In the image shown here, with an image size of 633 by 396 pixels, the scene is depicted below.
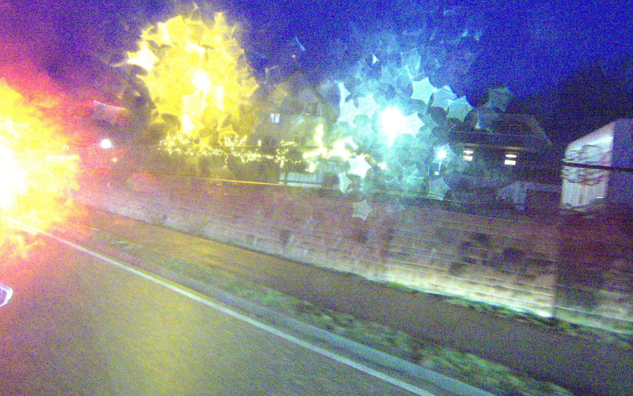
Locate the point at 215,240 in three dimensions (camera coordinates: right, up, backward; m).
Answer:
(-2.94, -0.93, -9.37)

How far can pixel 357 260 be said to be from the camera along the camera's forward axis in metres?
7.04

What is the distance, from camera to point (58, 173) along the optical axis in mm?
17401

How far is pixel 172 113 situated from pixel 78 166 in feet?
68.0

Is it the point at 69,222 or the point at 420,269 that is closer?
the point at 420,269

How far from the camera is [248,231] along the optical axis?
8.81 meters

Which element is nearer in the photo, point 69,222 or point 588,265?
point 588,265

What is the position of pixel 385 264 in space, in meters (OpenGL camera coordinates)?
(1.40, -1.14, -6.71)

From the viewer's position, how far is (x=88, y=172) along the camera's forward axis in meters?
14.3

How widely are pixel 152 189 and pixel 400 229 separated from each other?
8901 millimetres

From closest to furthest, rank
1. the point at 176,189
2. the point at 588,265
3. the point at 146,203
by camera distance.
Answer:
the point at 588,265 < the point at 176,189 < the point at 146,203

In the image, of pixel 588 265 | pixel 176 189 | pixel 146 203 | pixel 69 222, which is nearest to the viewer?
pixel 588 265

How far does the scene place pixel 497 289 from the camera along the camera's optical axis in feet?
20.4

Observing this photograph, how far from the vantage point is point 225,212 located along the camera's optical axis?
30.7 ft

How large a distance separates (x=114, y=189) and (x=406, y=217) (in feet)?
38.1

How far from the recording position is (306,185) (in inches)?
767

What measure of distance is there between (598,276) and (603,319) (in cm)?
72

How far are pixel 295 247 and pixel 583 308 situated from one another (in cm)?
578

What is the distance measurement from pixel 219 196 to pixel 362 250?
4.77 metres

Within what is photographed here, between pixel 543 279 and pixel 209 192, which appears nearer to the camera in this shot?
pixel 543 279

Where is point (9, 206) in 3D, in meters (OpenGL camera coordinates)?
(-10.32, 0.01, -10.89)

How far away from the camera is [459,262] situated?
6.40m

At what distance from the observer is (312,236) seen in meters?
7.67
